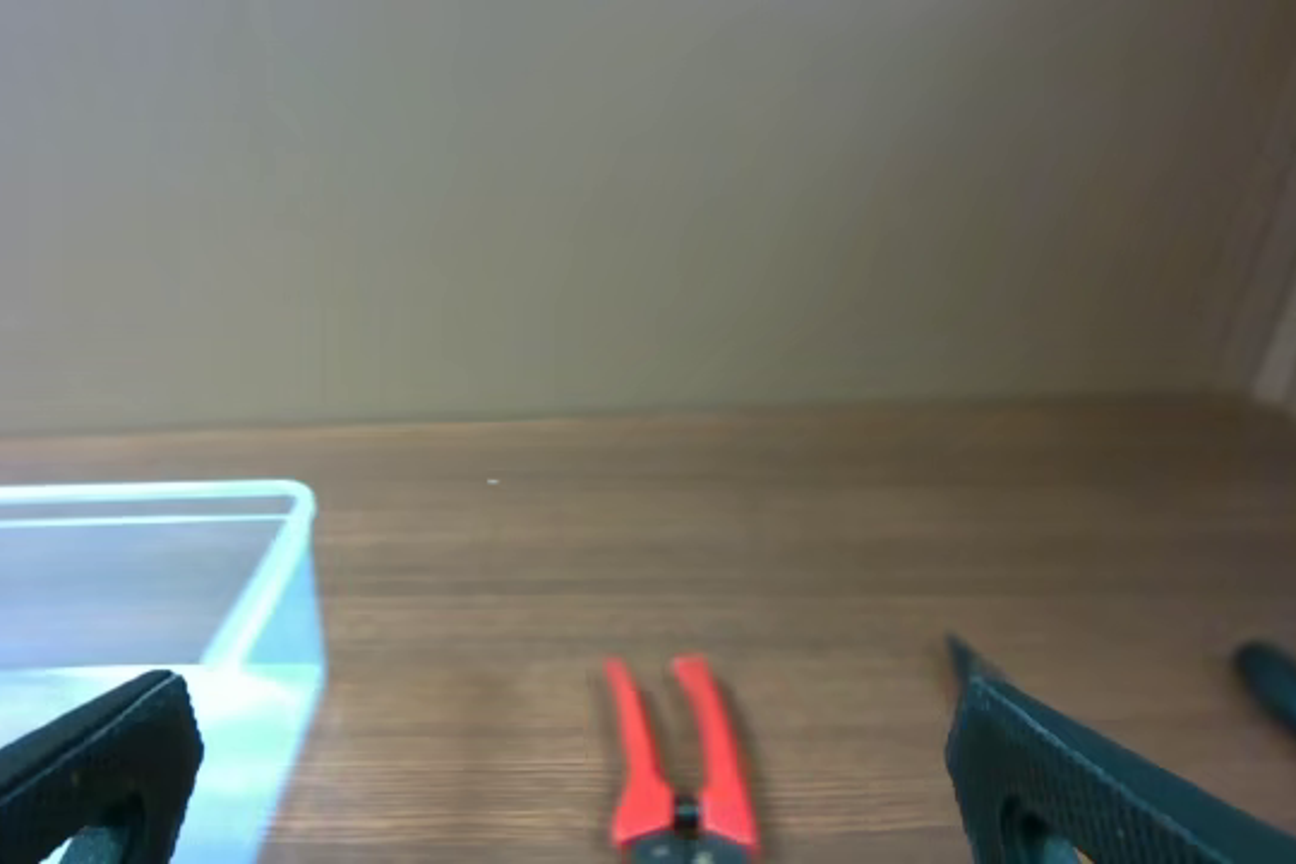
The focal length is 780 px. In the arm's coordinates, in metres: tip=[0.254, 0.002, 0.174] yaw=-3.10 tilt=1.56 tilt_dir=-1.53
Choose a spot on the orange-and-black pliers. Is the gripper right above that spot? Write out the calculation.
Orange-and-black pliers: pixel (670, 826)
Where the gripper would land: below the picture
Gap right in the picture ≈ 0.024 m
Gap up in the picture ≈ 0.117 m
Picture right, in the arm's axes = (cos(yaw), sin(yaw)) = (cos(-3.10), sin(-3.10)) = (-0.999, -0.042)
Picture up, in the arm's axes = (-sin(yaw), cos(yaw)) = (0.042, -0.999)
Move = gap right · picture right + gap up · picture up = 0.024 · (-0.999, -0.042) + 0.117 · (0.042, -0.999) = (-0.019, -0.118) m
New position = tip + move = (0.254, 0.002) + (-0.019, -0.118) = (0.235, -0.116) m
Distance to move = √((-0.019)² + (-0.118)²) = 0.120 m
Lined up (within 0.02 m)? 0.120 ≥ 0.02, so no
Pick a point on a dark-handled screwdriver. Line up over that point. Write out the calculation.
Dark-handled screwdriver: pixel (1285, 687)
Where the gripper would land: below the picture
Gap right in the picture ≈ 0.288 m
Gap up in the picture ≈ 0.177 m
Picture right, in the arm's axes = (cos(yaw), sin(yaw)) = (cos(-3.10), sin(-3.10)) = (-0.999, -0.042)
Picture up, in the arm's axes = (-sin(yaw), cos(yaw)) = (0.042, -0.999)
Move = gap right · picture right + gap up · picture up = 0.288 · (-0.999, -0.042) + 0.177 · (0.042, -0.999) = (-0.280, -0.189) m
New position = tip + move = (0.254, 0.002) + (-0.280, -0.189) = (-0.026, -0.187) m
Distance to move = √((-0.280)² + (-0.189)²) = 0.338 m
Lined up to begin with (within 0.02 m)? 0.338 ≥ 0.02, so no
